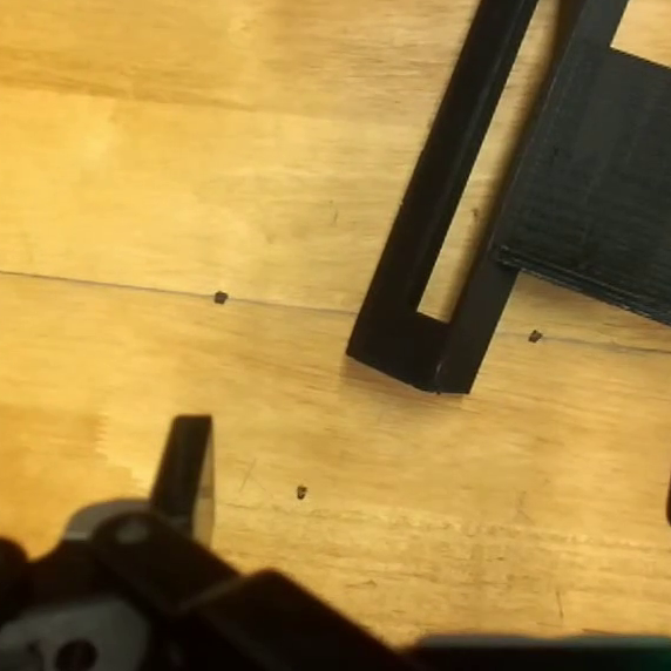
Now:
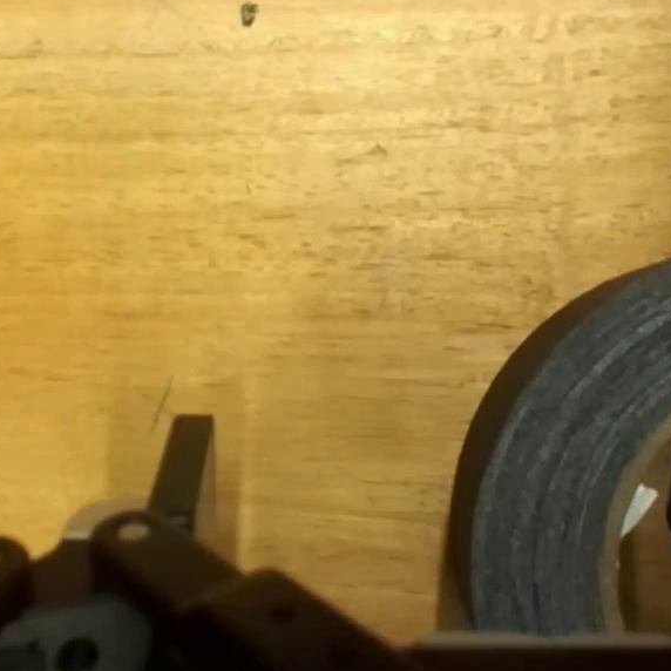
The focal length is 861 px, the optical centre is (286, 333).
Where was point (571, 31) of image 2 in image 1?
[489, 533]
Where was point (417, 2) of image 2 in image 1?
[401, 502]
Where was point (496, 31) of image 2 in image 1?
[446, 525]
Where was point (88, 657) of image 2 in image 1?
on the gripper
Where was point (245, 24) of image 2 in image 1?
[299, 497]
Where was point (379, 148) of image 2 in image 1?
[371, 581]
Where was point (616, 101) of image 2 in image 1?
[510, 577]
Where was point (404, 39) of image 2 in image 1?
[392, 521]
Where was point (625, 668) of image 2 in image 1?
on the gripper
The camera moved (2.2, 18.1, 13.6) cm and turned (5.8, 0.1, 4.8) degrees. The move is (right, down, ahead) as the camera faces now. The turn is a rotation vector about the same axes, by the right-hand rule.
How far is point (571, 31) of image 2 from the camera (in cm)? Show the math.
Same point in image 1: (489, 533)
Lens distortion: small
Corrected for the turn = (489, 533) rotated by (-5.8, -0.1, -4.8) degrees = (513, 609)
Parallax in y = 609 - 31 = 578 px
Pixels from centre = 609 - 333 = 276 px
Depth = (focal length × move down - pixels from centre × move ahead) / parallax = (861 × 18.1 - 276 × 13.6) / 578 = (15584.1 - 3753.6) / 578 = 11830.5 / 578 = 20.5 cm
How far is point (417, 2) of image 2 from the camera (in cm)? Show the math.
Same point in image 1: (401, 502)
Lens distortion: small
Corrected for the turn = (401, 502) rotated by (-5.8, -0.1, -4.8) degrees = (420, 584)
Parallax in y = 584 - 2 = 582 px
Pixels from centre = 584 - 333 = 251 px
Depth = (focal length × move down - pixels from centre × move ahead) / parallax = (861 × 18.1 - 251 × 13.6) / 582 = (15584.1 - 3413.6) / 582 = 12170.5 / 582 = 20.9 cm
